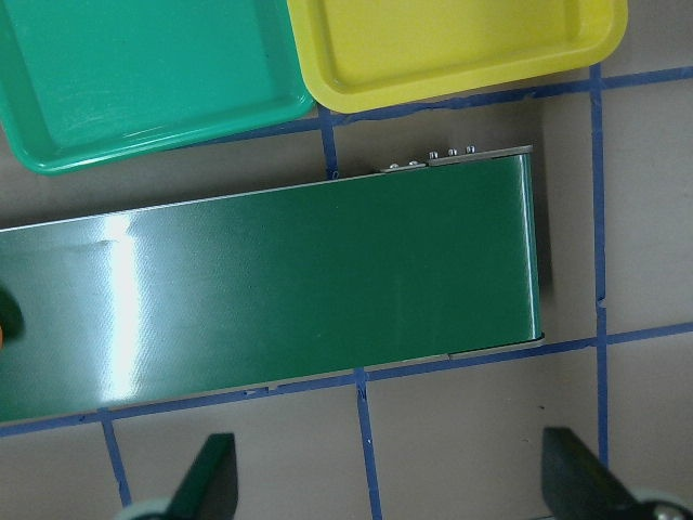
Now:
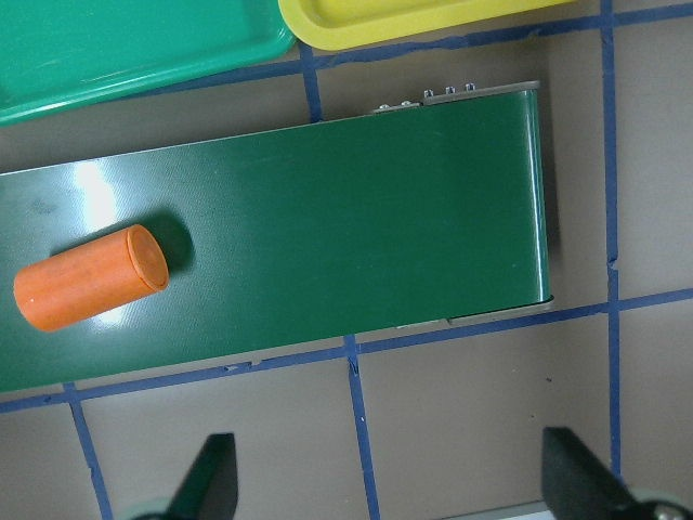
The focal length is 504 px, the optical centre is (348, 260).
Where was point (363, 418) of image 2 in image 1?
[369, 440]
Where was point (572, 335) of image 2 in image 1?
[563, 366]
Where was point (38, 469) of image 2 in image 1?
[70, 482]
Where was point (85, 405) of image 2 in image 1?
[115, 424]
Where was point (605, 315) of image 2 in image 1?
[594, 349]
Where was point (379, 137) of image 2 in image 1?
[389, 193]
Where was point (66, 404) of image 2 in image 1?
[99, 423]
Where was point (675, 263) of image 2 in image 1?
[658, 302]
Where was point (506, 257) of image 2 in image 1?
[501, 299]
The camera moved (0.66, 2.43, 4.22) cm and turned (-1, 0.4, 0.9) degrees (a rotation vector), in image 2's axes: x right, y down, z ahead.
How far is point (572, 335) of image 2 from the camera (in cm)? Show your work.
Match in image 1: (563, 366)
Lens distortion: small
Corrected for the turn = (563, 366) rotated by (1, -0.4, -0.9) degrees = (560, 353)
Parallax in y = 353 − 335 = 18 px
Pixels from centre = 353 − 260 = 93 px
Depth = (focal length × move down − pixels from centre × move ahead) ÷ parallax = (504 × 2.43 − 93 × 4.22) ÷ 18 = (1224.72 − 392.46) ÷ 18 = 832.26 ÷ 18 = 46.2 cm
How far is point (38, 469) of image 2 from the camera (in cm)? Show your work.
Match in image 1: (70, 482)
Lens distortion: small
Corrected for the turn = (70, 482) rotated by (1, -0.4, -0.9) degrees = (71, 477)
Parallax in x = 71 − 38 = 33 px
Pixels from centre = 71 − 348 = -277 px
Depth = (focal length × move right − pixels from centre × move ahead) ÷ parallax = (504 × 0.66 − (-277) × 4.22) ÷ 33 = (332.64 − (-1168.94)) ÷ 33 = 1501.58 ÷ 33 = 45.5 cm
